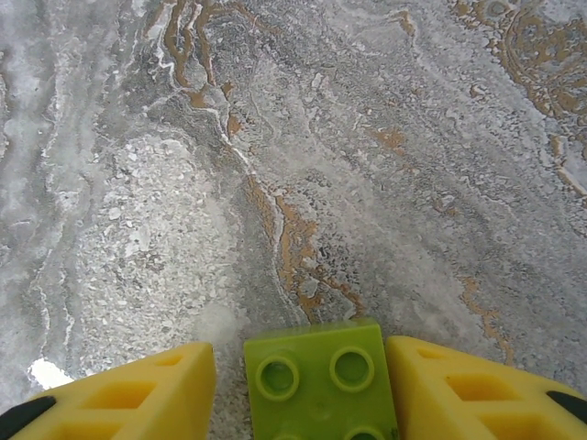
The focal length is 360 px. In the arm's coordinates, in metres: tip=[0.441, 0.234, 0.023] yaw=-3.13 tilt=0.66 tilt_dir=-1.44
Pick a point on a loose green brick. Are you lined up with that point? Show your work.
Loose green brick: pixel (319, 380)
Spot straight below the gripper: (298, 355)
Error right in the picture: about 0.006 m
Error up in the picture: about -0.003 m
Picture right, in the arm's axes = (cos(yaw), sin(yaw)) = (cos(-3.13), sin(-3.13)) = (-1.000, -0.012)
Picture up, in the arm's axes = (-sin(yaw), cos(yaw)) = (0.012, -1.000)
Move = error right * picture right + error up * picture up = 0.006 * (-1.000, -0.012) + (-0.003) * (0.012, -1.000) = (-0.006, 0.003) m
Goal = tip + move = (0.441, 0.234) + (-0.006, 0.003) = (0.435, 0.237) m
Length of the move = sqrt((-0.006)^2 + 0.003^2) = 0.007 m
Lined up (within 0.02 m)? 0.007 < 0.02, so yes
